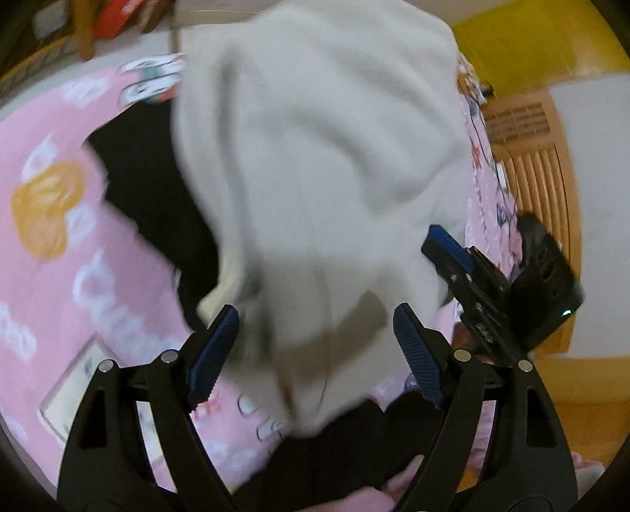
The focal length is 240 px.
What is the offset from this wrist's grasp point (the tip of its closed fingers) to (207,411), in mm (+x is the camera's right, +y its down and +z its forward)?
(-141, 181, 108)

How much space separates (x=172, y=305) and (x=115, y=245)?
9.5 centimetres

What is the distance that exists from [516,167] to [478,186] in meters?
0.535

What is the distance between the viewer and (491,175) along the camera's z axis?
0.982 metres

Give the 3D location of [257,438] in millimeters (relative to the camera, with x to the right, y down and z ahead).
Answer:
(-87, 288, 270)

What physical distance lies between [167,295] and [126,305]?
0.054m

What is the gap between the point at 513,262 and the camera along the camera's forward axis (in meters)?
0.918

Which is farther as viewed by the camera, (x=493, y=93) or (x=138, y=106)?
(x=493, y=93)

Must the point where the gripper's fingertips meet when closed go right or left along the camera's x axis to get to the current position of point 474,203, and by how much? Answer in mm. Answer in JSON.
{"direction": "right", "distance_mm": 614}

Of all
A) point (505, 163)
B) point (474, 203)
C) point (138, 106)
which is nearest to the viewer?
point (138, 106)

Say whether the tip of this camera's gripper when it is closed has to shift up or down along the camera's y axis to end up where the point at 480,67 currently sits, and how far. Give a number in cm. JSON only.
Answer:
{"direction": "up", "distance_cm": 112.6}

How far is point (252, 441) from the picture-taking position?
0.870 ft

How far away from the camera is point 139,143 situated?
184 mm

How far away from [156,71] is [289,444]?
60.2 cm

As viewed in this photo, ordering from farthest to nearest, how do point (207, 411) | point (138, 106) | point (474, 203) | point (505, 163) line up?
point (505, 163) > point (474, 203) > point (207, 411) > point (138, 106)

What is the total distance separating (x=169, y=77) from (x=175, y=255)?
0.819ft

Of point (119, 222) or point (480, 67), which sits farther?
point (480, 67)

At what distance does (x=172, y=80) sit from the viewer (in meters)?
0.232

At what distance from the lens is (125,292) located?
0.669 feet

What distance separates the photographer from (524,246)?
894 millimetres

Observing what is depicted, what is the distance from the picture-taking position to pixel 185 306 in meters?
0.235

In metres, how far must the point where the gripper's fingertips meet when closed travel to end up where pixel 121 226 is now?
0.232

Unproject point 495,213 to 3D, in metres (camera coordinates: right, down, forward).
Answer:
(0.901, -0.162, 0.969)

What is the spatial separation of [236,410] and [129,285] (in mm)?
211

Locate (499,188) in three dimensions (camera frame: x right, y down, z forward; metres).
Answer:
(1.010, -0.318, 1.024)

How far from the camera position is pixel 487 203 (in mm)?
898
